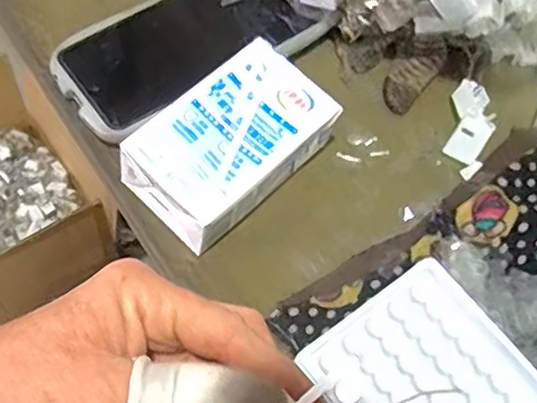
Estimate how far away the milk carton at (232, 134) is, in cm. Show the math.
Endpoints: (150, 211), (303, 74)
Physical size ≈ 11.5 cm
Size in the image = sqrt((303 - 150)^2 + (211 - 74)^2) = 205 px
Focal length ≈ 620 px
Depth = focal length * physical size / size in the image = 620 * 11.5 / 205 = 34.8 cm
